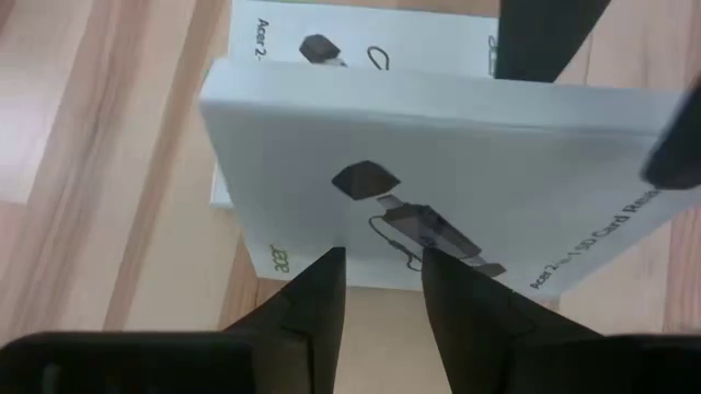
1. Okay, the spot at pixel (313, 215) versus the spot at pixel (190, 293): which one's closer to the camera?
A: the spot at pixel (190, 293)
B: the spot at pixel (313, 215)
B
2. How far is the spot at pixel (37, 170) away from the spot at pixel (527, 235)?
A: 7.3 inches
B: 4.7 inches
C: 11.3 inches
A
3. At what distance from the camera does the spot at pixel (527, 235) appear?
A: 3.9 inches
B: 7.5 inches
A
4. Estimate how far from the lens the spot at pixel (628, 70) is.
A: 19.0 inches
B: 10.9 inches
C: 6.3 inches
C
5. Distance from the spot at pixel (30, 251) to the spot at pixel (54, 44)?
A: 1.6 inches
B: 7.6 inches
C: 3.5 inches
C
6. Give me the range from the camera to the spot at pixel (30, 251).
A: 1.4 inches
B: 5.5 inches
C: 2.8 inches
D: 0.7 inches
B
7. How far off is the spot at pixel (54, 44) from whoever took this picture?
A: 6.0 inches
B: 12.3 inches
A
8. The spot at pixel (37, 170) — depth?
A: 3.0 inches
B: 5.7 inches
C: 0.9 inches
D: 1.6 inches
B
